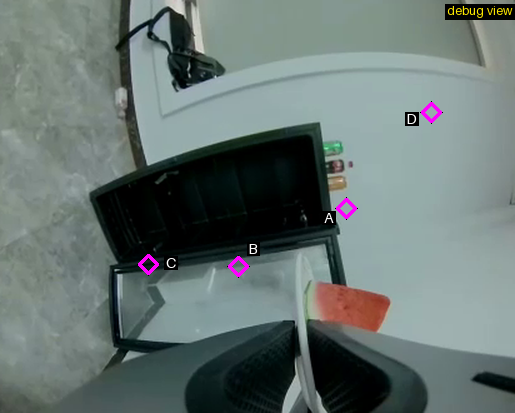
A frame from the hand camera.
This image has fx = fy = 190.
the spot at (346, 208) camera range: 88.6 centimeters
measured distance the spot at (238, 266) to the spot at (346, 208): 65.8 centimeters
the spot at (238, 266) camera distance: 100.4 centimeters
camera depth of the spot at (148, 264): 77.2 centimeters
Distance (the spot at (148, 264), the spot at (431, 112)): 158.9 centimeters
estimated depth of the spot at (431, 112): 70.0 centimeters
